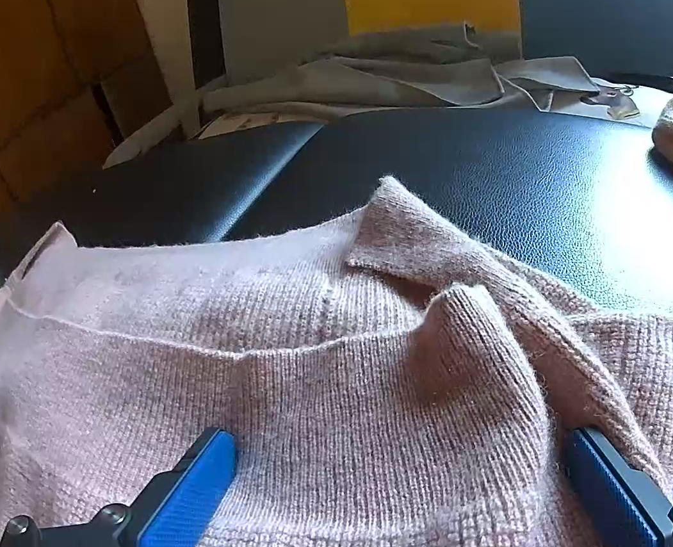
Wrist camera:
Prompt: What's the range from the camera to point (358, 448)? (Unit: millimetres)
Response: 109 millimetres

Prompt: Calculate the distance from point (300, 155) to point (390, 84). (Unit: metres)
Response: 0.367 metres

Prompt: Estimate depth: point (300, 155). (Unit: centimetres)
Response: 33.6 centimetres

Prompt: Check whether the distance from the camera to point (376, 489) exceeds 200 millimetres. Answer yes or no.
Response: no

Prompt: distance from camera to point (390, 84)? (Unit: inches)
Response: 23.9 inches

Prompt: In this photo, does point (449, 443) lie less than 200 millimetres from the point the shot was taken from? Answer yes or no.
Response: yes

